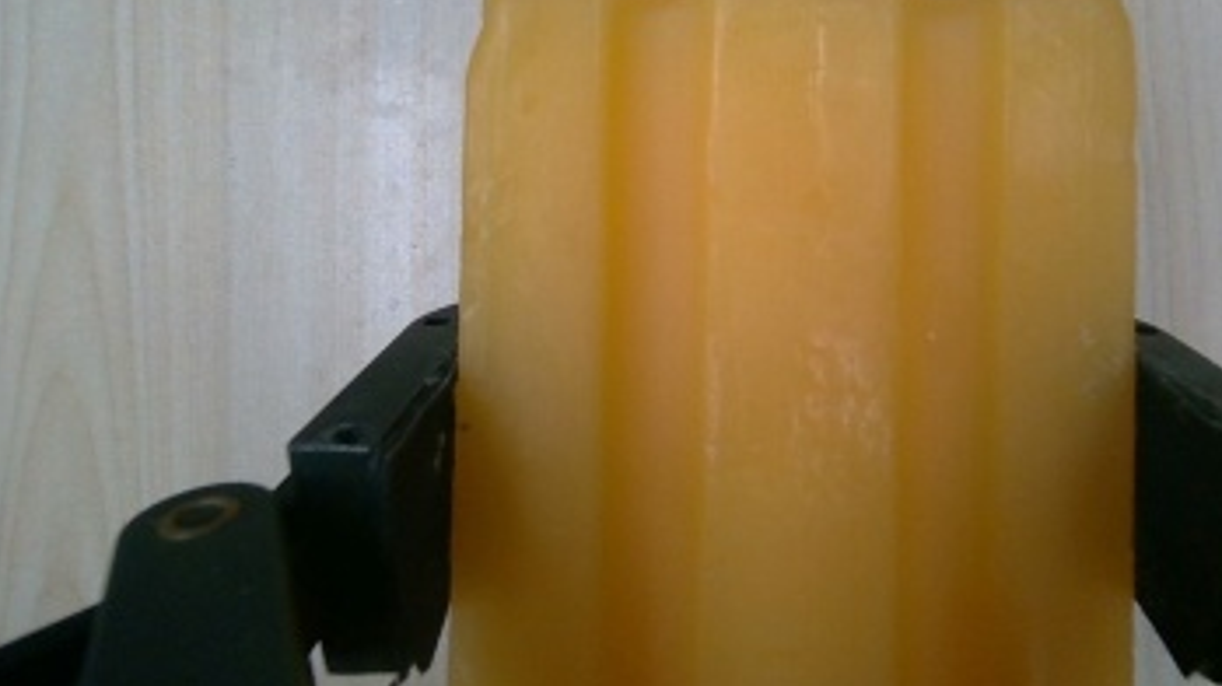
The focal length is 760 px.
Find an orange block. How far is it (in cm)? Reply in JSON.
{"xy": [796, 341], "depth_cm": 7.4}
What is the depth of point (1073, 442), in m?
0.08
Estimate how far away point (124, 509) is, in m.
0.17
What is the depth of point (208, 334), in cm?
17.1
